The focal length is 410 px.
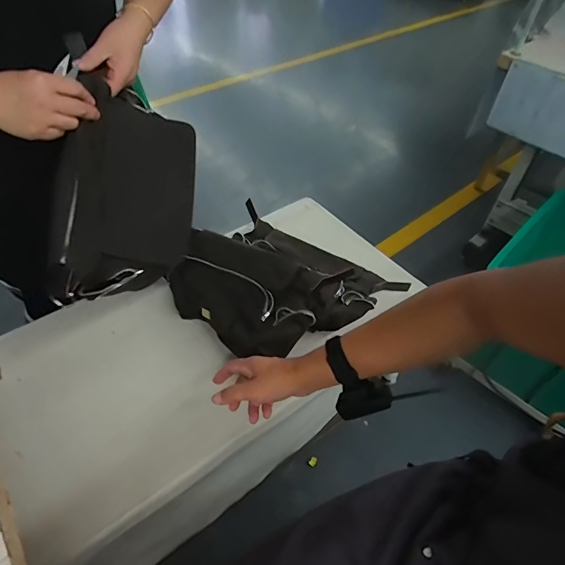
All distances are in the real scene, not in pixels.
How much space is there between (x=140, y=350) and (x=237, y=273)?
23.6cm

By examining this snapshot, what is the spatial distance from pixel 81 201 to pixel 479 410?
0.983m

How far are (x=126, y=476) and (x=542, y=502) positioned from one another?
1.913 ft

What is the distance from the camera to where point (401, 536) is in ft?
1.479

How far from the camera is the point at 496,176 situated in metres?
2.059

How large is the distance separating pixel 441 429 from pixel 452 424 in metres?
0.032

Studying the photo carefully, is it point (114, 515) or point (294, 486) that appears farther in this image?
point (294, 486)

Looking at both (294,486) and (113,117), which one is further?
(294,486)

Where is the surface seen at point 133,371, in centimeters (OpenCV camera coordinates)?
(-27.4, 16.4, 75.1)

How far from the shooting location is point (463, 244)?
1.834 metres

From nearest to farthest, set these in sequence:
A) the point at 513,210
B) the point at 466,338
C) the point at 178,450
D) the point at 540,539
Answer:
1. the point at 540,539
2. the point at 466,338
3. the point at 178,450
4. the point at 513,210

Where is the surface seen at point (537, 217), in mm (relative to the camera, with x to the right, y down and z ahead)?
(754, -192, 1203)

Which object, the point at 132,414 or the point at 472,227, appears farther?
the point at 472,227

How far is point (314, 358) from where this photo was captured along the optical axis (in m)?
0.532

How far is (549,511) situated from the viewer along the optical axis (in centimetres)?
29.3

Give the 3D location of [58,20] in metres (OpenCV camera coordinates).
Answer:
(-0.311, -0.364, 0.564)

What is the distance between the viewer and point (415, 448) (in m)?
1.089

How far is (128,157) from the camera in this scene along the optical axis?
1.989 feet

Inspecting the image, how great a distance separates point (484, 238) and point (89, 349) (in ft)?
5.334

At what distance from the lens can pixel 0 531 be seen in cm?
38.4

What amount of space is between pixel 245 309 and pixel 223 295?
50mm

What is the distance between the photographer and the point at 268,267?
772 mm

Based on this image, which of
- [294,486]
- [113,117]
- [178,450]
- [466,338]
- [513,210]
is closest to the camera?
[466,338]
